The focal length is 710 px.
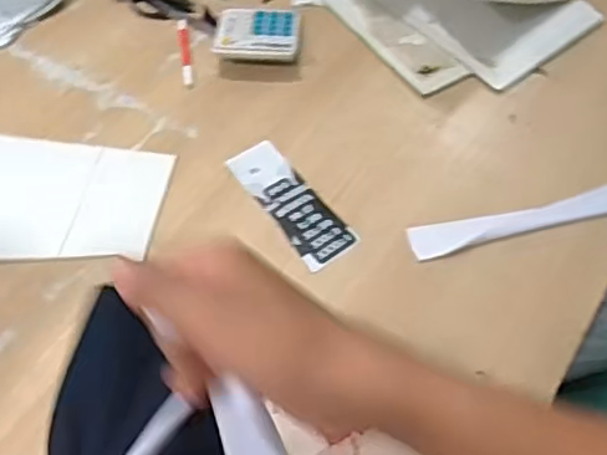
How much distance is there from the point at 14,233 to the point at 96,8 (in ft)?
1.311

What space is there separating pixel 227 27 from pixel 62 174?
0.333 metres

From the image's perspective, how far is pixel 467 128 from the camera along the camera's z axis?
98.5cm

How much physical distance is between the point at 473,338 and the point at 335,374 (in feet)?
1.660

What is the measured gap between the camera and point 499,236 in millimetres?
841

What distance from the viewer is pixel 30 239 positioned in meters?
0.897

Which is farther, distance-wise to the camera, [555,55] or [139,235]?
[555,55]

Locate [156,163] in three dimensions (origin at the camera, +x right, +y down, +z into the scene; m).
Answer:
(-0.189, -0.082, 0.939)

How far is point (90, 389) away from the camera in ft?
1.672

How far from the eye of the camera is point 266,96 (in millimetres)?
1021

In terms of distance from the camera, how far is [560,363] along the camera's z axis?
760mm

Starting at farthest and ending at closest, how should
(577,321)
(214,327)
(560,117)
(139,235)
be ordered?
1. (560,117)
2. (139,235)
3. (577,321)
4. (214,327)

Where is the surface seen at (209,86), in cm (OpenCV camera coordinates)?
(-13.0, -19.9, 102.9)

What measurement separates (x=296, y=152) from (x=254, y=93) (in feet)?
0.405

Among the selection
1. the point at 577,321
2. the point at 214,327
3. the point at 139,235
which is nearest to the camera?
the point at 214,327

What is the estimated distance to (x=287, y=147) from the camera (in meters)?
0.969

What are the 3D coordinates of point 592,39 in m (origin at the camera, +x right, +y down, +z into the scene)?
(0.457, -0.296, 1.096)

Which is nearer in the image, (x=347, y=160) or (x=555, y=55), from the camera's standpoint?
(x=347, y=160)

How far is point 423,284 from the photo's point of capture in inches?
32.40

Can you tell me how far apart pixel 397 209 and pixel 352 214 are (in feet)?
0.188

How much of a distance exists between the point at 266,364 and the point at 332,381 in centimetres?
2.9

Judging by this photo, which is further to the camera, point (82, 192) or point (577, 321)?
point (82, 192)

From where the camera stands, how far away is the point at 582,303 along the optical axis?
792mm
